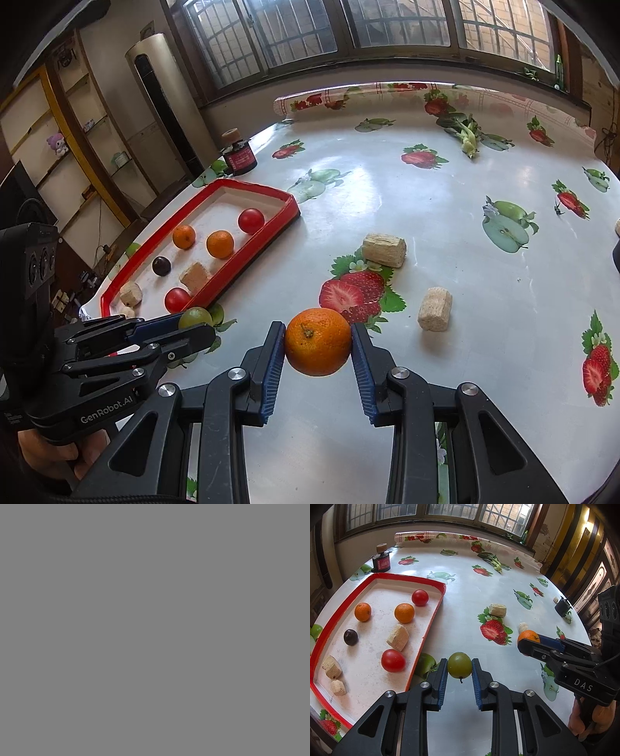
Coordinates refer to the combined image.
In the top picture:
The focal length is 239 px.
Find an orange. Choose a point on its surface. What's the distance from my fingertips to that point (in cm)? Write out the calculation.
Where the fingertips would meet: pixel (318, 332), depth ≈ 12.9 cm
Orange: pixel (318, 341), depth ≈ 10.5 cm
Ahead = object depth - fingertip depth = 10.5 - 12.9 = -2.4 cm
Right of the fingertips ≈ 0.0 cm
Down from the fingertips ≈ -0.3 cm
Total distance = √(ahead² + right² + down²) = √((-2.4)² + 0.0² + (-0.3)²) = 2.4 cm
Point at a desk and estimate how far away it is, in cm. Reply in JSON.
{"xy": [446, 216], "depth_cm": 23.1}
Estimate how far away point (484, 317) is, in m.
0.155
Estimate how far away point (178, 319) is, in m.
0.159
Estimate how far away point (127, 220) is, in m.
1.579
